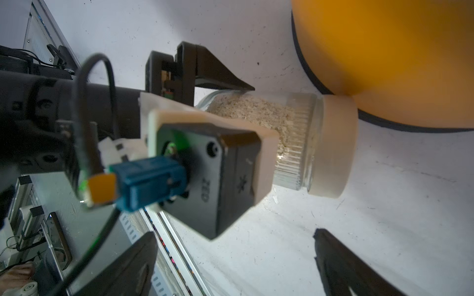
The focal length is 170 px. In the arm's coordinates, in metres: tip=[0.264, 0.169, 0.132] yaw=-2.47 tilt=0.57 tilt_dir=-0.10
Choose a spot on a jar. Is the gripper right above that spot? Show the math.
Jar: pixel (302, 143)
Going straight down, the gripper lands at: (275, 181)
Offset right in the picture: about 0.032 m
Offset up in the picture: about 0.050 m
Picture right, in the arm's axes = (cos(yaw), sin(yaw)) = (cos(-2.47), sin(-2.47)) = (-0.783, -0.622)
Picture up, in the arm's axes = (-sin(yaw), cos(yaw)) = (0.622, -0.783)
Move = offset right * picture right + offset up * picture up = 0.032 * (-0.783, -0.622) + 0.050 * (0.622, -0.783) = (0.006, -0.059) m
Goal = tip + move = (0.264, 0.169) + (0.006, -0.059) = (0.270, 0.110) m
Distance to move = sqrt(0.006^2 + (-0.059)^2) = 0.059 m
Lined up (within 0.02 m)? 0.059 >= 0.02, so no
